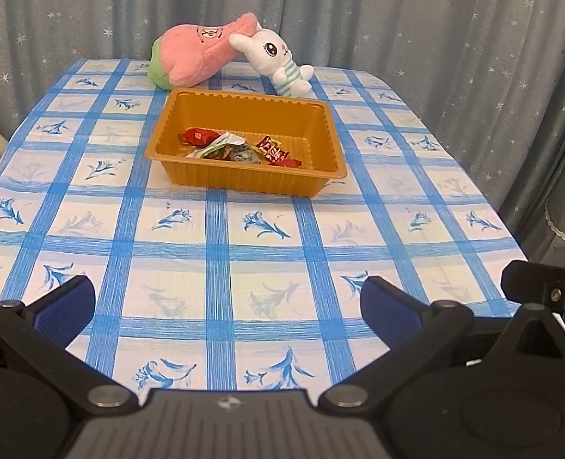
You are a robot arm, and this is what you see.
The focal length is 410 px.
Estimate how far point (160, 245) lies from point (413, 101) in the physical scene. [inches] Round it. 38 in
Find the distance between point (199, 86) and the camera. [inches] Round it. Looks like 32 in.
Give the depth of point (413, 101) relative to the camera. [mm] Maybe 1153 mm.
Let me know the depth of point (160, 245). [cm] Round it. Around 48 cm.
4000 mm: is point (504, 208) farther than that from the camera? No.
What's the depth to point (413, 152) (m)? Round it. That's 0.73 m.
